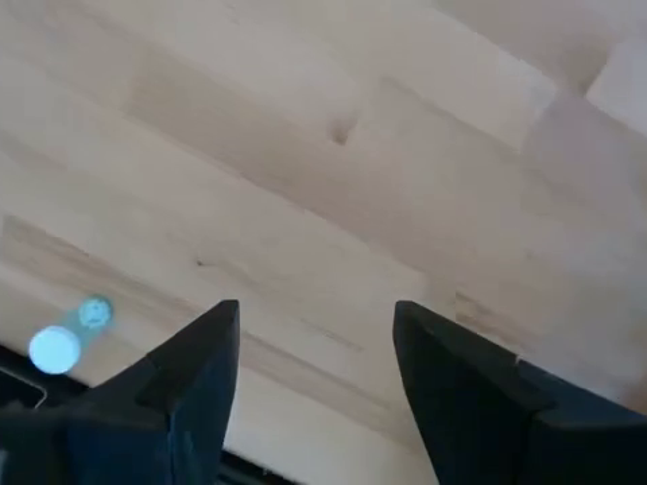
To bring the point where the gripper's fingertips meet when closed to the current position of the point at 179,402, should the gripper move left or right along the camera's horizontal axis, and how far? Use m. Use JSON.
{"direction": "left", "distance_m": 0.019}

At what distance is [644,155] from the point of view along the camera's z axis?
28.1 centimetres

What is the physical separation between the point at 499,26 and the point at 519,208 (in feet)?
0.352

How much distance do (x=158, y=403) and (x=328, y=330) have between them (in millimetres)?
244

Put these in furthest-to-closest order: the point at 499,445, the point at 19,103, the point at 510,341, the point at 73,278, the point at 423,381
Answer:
the point at 510,341, the point at 73,278, the point at 19,103, the point at 423,381, the point at 499,445

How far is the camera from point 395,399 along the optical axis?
1.017ft

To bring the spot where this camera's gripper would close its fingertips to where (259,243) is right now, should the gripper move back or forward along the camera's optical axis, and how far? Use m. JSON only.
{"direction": "forward", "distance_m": 0.169}

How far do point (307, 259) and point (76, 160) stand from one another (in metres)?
0.159

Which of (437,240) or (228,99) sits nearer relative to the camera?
(228,99)

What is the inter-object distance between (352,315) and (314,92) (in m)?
0.144

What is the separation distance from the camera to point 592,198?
28.5 cm

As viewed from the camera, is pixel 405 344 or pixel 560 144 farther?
pixel 560 144

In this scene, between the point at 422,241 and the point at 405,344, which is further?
the point at 422,241

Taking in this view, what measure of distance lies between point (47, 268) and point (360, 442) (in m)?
0.249

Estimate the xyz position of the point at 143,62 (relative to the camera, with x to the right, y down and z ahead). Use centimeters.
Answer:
(-10.7, -10.7, 24.9)

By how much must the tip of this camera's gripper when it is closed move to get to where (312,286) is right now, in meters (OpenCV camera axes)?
(-0.008, 0.011, 0.178)

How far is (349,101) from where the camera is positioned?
0.861 ft

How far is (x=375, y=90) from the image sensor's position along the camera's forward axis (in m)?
0.262

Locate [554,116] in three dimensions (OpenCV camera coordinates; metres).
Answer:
(0.136, -0.075, 0.273)

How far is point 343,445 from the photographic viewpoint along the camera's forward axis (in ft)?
1.038

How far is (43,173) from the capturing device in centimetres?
26.0

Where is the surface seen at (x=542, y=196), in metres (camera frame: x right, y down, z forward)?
(0.134, -0.029, 0.283)

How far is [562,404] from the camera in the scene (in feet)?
0.203

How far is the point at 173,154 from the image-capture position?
0.861ft

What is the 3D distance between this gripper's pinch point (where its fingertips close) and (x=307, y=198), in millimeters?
171

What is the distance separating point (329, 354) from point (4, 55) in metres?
0.277

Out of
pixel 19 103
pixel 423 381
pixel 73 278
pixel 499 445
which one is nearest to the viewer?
pixel 499 445
